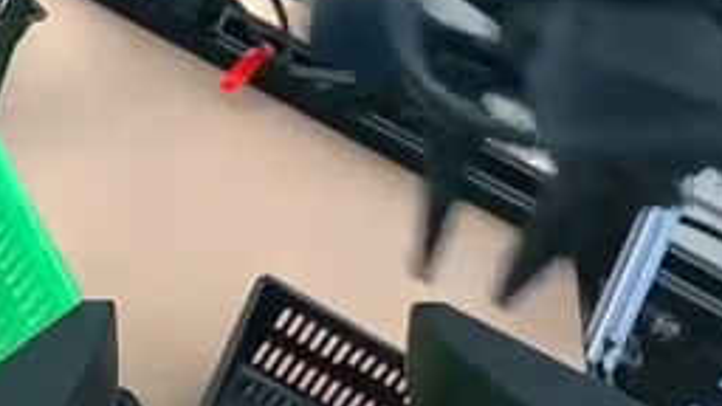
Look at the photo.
Query: Camera-to-spot at pixel [260, 57] range in centimetres? Roughly is fine.
Result: Around 68 cm.
Query: What's the depth of the spot at pixel [712, 148] in this frame in centimetres? Roughly is fine.
Result: Around 28 cm.
Query: Camera distance of the spot at pixel [461, 215] in centimetres? Roughly is fine.
Result: Around 72 cm.
Query: is the spot at pixel [136, 148] further away than 20 cm from cam
Reply YES or NO.
Result: YES.
Query: The spot at pixel [105, 80] is how far from the camera in centimetres? Roughly is fine.
Result: Around 61 cm.
Query: From this vantage point, how far off is the spot at pixel [370, 317] in centimetres? Roughly is fine.
Result: Around 58 cm.
Query: Less than 72 cm from the camera: is that where the spot at pixel [641, 94] is? Reply YES or NO.
Result: YES.
